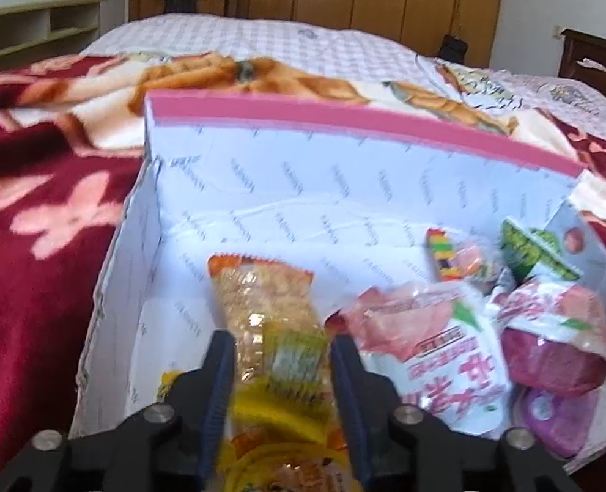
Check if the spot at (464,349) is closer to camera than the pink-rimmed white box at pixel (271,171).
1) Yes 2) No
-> 1
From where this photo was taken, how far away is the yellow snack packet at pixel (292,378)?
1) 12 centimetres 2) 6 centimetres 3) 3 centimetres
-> 1
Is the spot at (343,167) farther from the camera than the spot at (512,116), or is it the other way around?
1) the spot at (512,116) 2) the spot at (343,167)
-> 1
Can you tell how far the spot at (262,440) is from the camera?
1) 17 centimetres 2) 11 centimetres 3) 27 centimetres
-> 2
